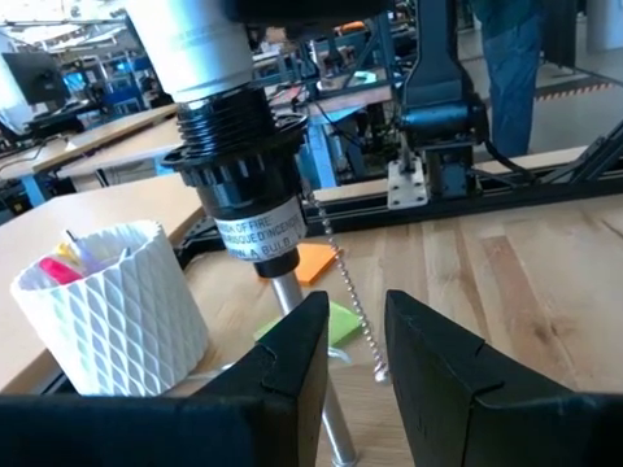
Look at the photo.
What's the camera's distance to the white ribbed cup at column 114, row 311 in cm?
31.8cm
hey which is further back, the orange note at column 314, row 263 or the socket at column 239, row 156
the orange note
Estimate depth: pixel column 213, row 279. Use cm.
52.4cm
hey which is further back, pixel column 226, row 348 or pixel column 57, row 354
pixel column 226, row 348
